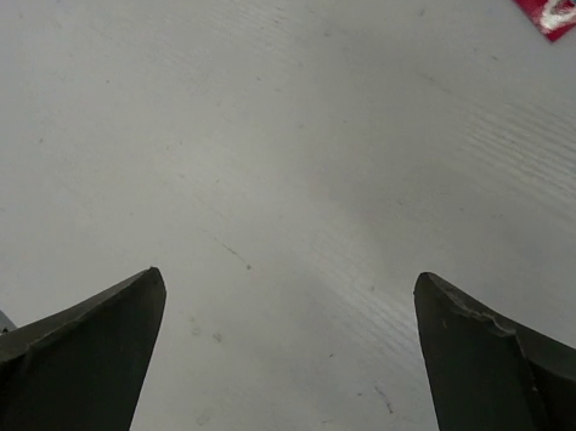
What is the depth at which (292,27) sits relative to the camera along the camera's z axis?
253 millimetres

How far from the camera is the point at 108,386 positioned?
110 millimetres

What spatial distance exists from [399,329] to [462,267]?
0.145ft

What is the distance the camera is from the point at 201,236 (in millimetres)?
283

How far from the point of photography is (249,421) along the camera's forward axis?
0.897 feet

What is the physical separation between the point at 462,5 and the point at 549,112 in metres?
0.063

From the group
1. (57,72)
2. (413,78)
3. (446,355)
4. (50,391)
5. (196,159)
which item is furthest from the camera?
(57,72)

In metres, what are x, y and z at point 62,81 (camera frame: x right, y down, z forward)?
(-0.152, -0.090, 0.329)

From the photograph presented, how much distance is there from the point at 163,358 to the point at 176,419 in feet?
0.128

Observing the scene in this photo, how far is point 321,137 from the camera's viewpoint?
248 mm

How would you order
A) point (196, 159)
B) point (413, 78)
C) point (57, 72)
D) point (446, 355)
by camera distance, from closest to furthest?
1. point (446, 355)
2. point (413, 78)
3. point (196, 159)
4. point (57, 72)

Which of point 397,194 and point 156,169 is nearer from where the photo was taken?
point 397,194

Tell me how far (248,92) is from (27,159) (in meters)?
0.185

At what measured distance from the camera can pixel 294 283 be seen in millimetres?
258

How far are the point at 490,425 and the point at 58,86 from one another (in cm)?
33.6

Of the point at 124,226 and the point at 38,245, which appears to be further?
the point at 38,245

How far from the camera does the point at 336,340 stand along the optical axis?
248mm

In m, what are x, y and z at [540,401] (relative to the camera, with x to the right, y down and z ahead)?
(0.038, 0.028, 0.069)

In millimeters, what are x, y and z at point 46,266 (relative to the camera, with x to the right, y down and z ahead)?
(-171, 36, 343)

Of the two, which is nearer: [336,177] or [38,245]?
[336,177]

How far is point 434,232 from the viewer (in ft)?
0.736

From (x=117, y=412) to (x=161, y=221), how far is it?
0.190 m

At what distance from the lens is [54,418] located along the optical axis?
8.7cm
